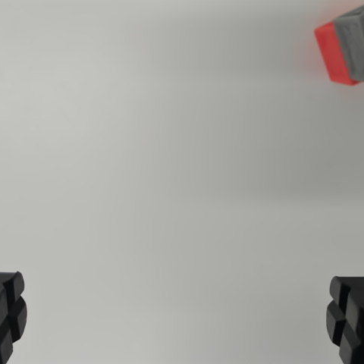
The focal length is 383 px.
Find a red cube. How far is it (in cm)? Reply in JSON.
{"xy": [333, 52], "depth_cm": 35.4}
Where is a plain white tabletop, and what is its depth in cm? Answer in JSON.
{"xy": [163, 167], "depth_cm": 43.0}
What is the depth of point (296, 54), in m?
0.390
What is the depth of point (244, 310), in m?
0.492
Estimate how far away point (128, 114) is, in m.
0.411
